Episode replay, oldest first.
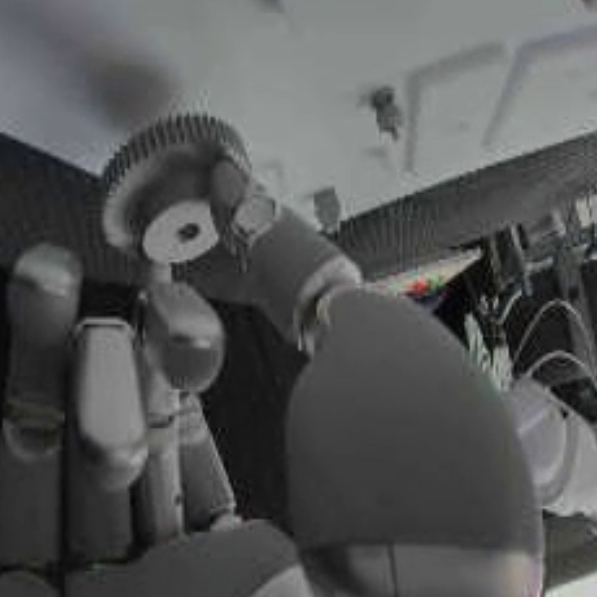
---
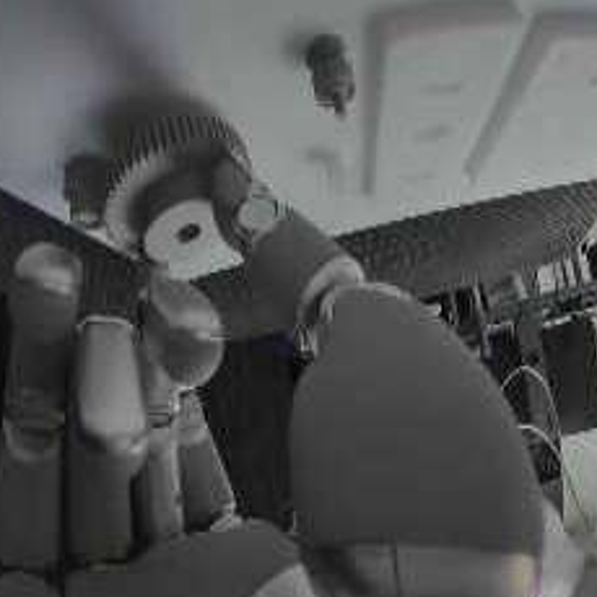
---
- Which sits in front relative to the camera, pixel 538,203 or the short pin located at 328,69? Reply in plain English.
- Comparing pixel 538,203 and the short pin located at 328,69, the smaller distance from the camera belongs to the short pin located at 328,69.
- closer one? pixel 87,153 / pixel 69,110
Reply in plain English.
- Checking pixel 87,153 against pixel 69,110, the one with less depth is pixel 69,110.
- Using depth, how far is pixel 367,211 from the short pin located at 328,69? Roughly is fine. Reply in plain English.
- The vector from pixel 367,211 to the short pin located at 328,69 has a length of 14 cm.
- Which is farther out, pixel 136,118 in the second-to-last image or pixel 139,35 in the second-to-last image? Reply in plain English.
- In terms of distance to the camera, between pixel 136,118 in the second-to-last image and pixel 139,35 in the second-to-last image the larger belongs to pixel 136,118 in the second-to-last image.
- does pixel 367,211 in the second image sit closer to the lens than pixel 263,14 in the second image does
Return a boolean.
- false
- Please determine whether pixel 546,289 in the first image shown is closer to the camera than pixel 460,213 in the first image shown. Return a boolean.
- false
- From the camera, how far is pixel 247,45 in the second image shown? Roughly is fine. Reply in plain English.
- From the lens, pixel 247,45 in the second image shown is about 10 cm away.
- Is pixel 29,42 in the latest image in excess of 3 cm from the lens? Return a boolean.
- true
